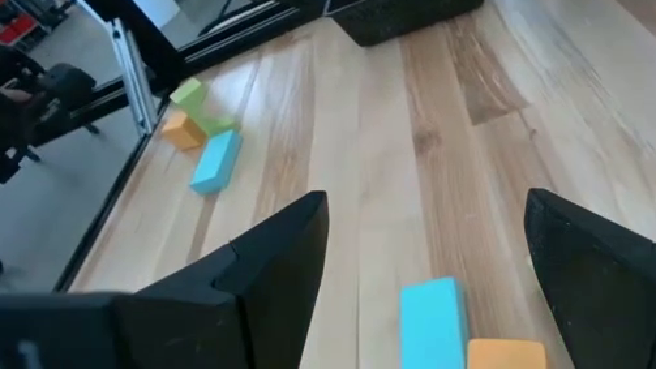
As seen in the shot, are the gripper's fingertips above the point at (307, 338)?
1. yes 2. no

1. yes

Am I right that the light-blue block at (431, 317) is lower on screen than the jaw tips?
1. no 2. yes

2. yes

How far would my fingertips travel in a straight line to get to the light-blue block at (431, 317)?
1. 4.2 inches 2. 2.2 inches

1. 4.2 inches

